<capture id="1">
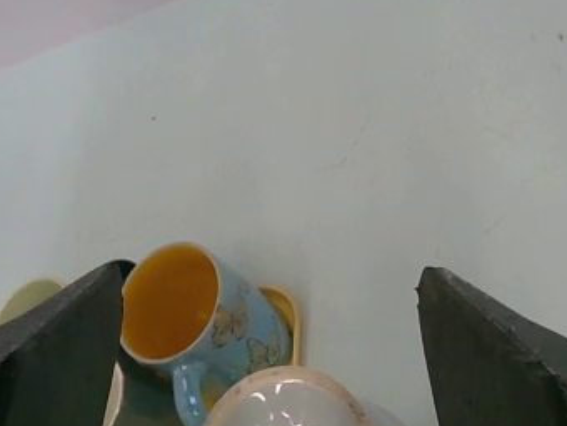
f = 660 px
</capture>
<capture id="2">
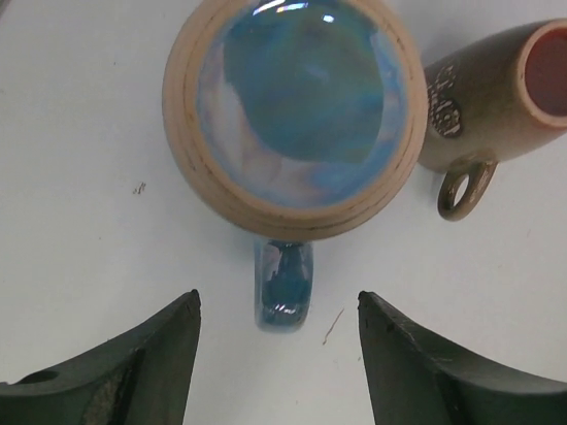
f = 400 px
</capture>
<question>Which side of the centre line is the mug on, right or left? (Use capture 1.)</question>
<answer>left</answer>
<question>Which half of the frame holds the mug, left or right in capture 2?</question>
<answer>right</answer>
